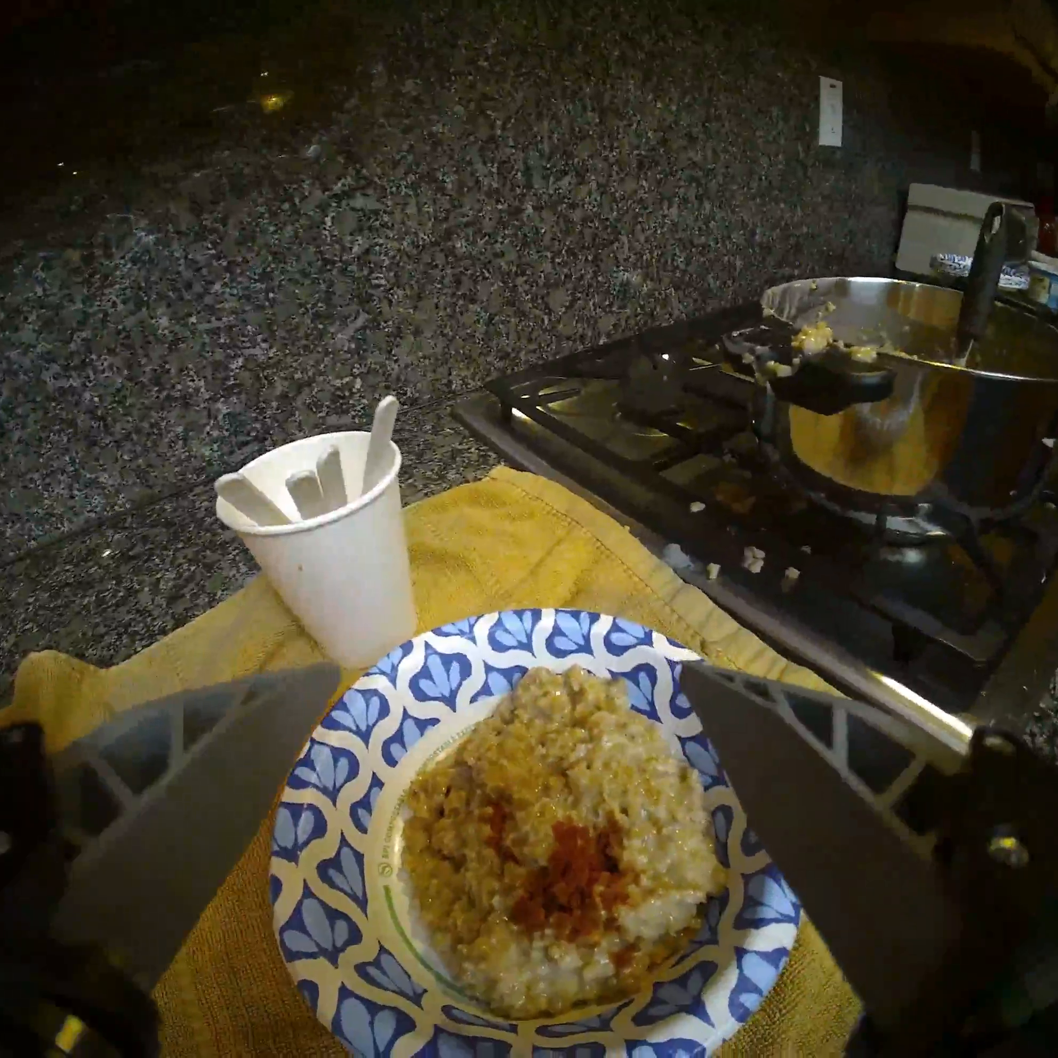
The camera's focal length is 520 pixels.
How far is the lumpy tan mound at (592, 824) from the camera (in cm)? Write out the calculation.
True span: about 11.2 cm
Edge pixels: (435, 950), (677, 757)
Apparent span = sqrt((677 - 435)^2 + (950 - 757)^2) = 310 px
Distance = focal length * true span / apparent span = 520 * 11.2 / 310 = 18.8 cm
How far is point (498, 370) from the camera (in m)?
0.614
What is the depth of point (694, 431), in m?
0.408
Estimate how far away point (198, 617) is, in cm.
33.0
